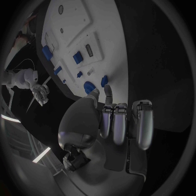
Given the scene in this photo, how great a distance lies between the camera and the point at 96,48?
0.10 meters

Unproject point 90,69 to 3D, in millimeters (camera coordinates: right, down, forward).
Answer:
(-25, -70, 158)

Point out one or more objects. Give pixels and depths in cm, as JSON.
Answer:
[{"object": "peg", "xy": [104, 80], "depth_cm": 14.2}]

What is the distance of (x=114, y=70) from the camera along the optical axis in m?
0.12

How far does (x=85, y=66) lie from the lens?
0.16m

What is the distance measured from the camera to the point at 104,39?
8.6 centimetres

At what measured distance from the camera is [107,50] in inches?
3.90

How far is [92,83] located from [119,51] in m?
0.14

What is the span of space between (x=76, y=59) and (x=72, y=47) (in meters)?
0.05

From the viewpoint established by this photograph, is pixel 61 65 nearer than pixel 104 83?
No

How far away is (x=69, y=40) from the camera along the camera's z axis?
10.6cm

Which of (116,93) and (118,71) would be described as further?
(116,93)

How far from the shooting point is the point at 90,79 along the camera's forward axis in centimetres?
19.9

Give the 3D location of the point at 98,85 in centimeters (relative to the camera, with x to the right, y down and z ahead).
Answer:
(-0.2, -3.8, 19.7)

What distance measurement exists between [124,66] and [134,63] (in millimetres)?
23

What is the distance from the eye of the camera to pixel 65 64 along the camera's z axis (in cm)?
20.4

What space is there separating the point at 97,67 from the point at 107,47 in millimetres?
56

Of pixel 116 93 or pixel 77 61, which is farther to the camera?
pixel 116 93
